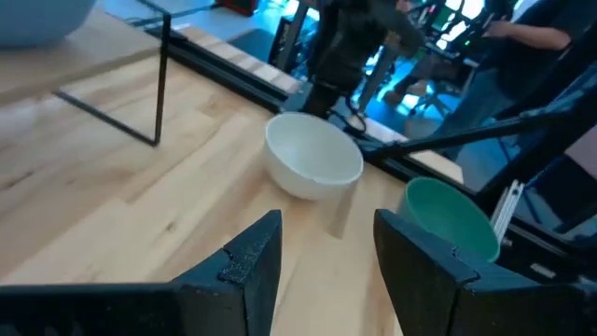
Along the viewing direction, how far away is the surface at <216, 175>? -> Roughly 17.1 in from the viewpoint.
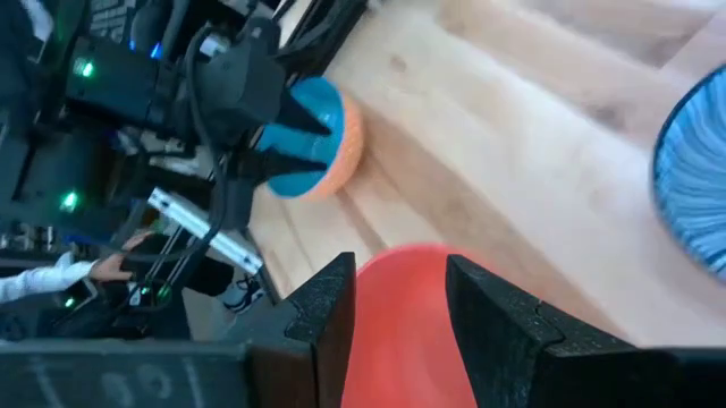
Along the viewing direction, how far away is the surface at <64, 206>? -> Roughly 9.2 in from the viewpoint.
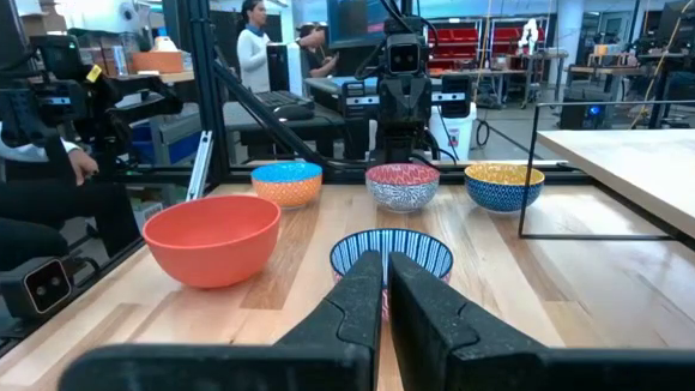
Along the viewing direction, how far away is the surface at <237, 293>? -> Roughly 16.6 in from the viewpoint.
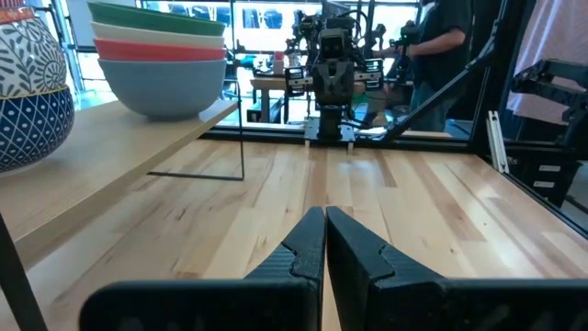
Along the viewing direction, how far away is the surface at <480, 139>? -> Roughly 28.4 in from the viewpoint.
